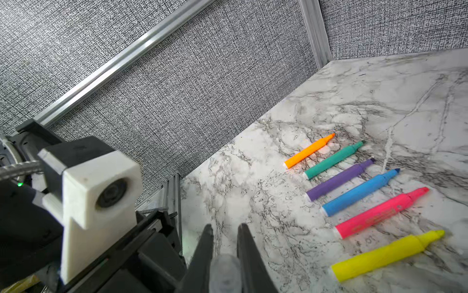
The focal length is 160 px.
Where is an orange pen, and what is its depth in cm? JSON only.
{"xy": [320, 142], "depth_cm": 34.4}
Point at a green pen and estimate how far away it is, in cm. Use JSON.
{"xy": [350, 150], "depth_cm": 29.4}
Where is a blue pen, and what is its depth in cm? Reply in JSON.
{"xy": [379, 181], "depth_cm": 23.2}
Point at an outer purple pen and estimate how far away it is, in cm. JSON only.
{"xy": [356, 169], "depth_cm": 26.3}
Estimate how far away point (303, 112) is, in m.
0.472
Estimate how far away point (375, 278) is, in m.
0.179
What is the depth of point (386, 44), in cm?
47.3
